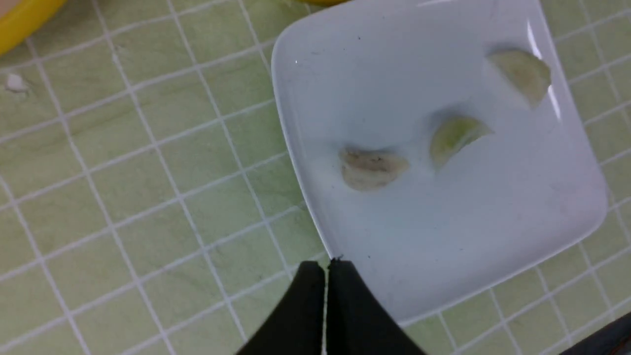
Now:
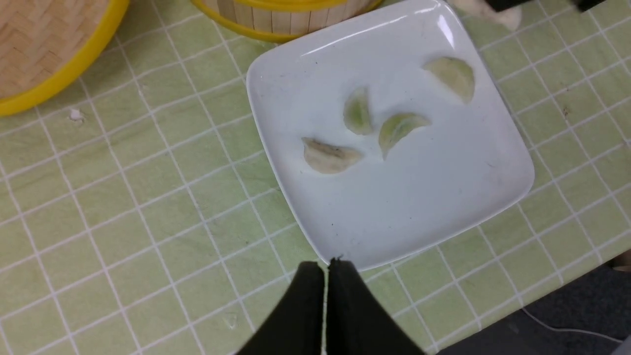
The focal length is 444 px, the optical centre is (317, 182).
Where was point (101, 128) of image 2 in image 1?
[55, 110]
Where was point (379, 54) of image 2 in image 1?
[437, 34]
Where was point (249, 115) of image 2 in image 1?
[266, 103]
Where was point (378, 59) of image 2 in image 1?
[436, 41]
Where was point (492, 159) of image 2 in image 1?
[556, 179]
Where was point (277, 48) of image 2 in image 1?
[314, 16]
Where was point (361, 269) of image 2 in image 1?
[406, 318]
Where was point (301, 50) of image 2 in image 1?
[343, 20]
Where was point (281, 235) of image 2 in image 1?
hidden
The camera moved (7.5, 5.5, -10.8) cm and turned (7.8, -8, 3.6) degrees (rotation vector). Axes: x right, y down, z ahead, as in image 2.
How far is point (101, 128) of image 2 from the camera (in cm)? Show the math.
Match in image 1: (55, 110)
Lens distortion: small
Corrected for the turn = (55, 110) rotated by (-7.8, 8, -3.6) degrees = (133, 187)
Disparity in y = 187 - 128 = 59 px
Pixels from centre = 187 - 182 = 5 px
Depth = (focal length * move down - pixels from centre * move ahead) / disparity = (444 * 5.5 - 5 * (-10.8)) / 59 = (2442 - (-54)) / 59 = 2496 / 59 = 42.3 cm
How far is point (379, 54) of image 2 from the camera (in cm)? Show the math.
Match in image 1: (437, 34)
Lens distortion: small
Corrected for the turn = (437, 34) rotated by (-7.8, 8, -3.6) degrees = (493, 84)
Disparity in x = 493 - 379 = 114 px
Pixels from centre = 493 - 317 = 176 px
Depth = (focal length * move right - pixels from centre * move ahead) / disparity = (444 * 7.5 - 176 * (-10.8)) / 114 = (3330 - (-1900.8)) / 114 = 5230.8 / 114 = 45.9 cm
